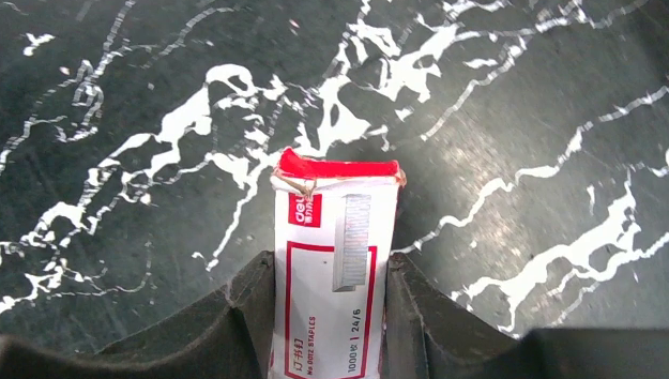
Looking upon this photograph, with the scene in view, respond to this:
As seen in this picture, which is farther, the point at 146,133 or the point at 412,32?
the point at 146,133

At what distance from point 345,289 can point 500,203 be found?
0.088 m

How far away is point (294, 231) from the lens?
0.424ft

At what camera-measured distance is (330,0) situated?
0.199 m

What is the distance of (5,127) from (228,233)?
0.123m

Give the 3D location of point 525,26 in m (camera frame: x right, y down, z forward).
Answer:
(0.076, -0.065, 0.184)

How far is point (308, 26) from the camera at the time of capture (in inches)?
7.90

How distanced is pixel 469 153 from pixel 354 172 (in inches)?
3.04

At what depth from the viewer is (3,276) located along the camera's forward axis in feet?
0.755

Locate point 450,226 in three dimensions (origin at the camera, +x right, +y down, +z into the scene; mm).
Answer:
(48, 15, 190)

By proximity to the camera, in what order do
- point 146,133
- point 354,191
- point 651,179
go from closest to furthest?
1. point 354,191
2. point 651,179
3. point 146,133

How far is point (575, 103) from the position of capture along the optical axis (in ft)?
0.591

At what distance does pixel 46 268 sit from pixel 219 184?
0.320 ft

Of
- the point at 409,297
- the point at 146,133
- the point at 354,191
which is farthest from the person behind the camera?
the point at 146,133

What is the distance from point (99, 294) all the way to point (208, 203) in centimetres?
7.0

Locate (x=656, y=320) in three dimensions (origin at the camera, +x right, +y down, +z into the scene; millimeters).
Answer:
(127, 52, 175)

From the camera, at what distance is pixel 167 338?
0.080 metres

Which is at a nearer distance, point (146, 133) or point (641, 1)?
point (641, 1)

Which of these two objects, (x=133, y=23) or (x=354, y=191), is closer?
(x=354, y=191)

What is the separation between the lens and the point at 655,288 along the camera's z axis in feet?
0.573

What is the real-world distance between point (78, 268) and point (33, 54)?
0.339 ft

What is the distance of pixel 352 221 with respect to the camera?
0.419 feet

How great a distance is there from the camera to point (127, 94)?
0.711 feet
